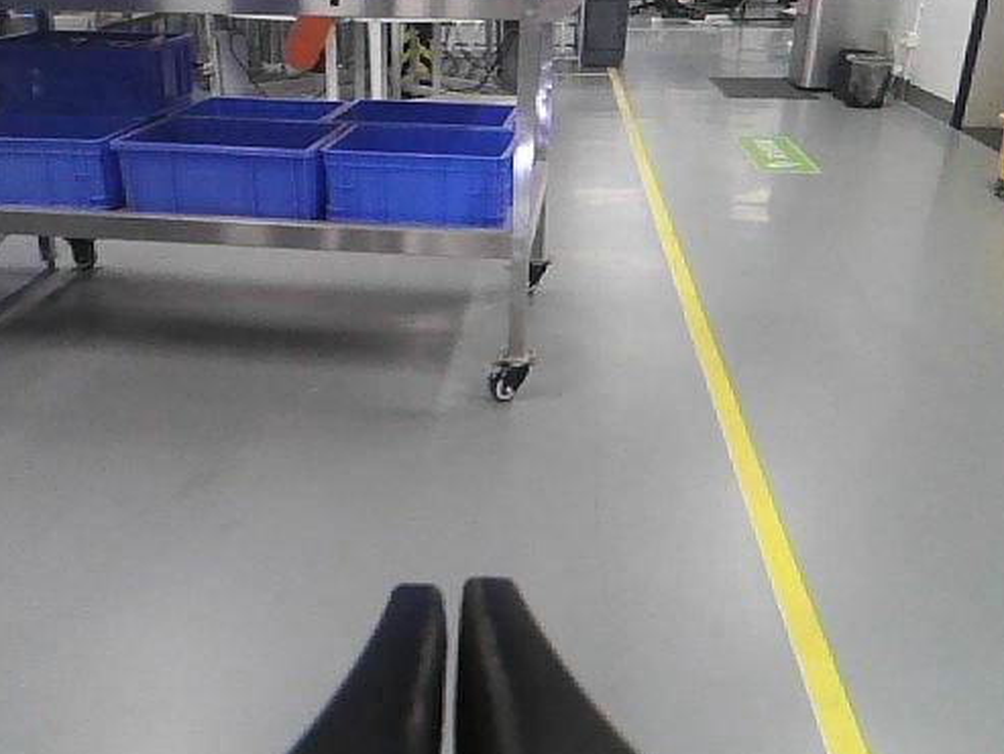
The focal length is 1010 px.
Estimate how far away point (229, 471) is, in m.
1.938
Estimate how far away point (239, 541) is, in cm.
172.5
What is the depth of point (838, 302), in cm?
287.9
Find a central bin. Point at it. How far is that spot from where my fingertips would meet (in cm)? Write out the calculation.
Where the fingertips would meet: pixel (459, 649), depth ≈ 12.0 cm
Central bin: pixel (188, 166), depth ≈ 209.4 cm
Forward = object depth − fingertip depth = 209.4 − 12.0 = 197.4 cm
Right of the fingertips ≈ -55.7 cm
Down from the fingertips ≈ -51.0 cm
Total distance = √(forward² + right² + down²) = √(197.4² + (-55.7)² + (-51.0)²) = 211.4 cm
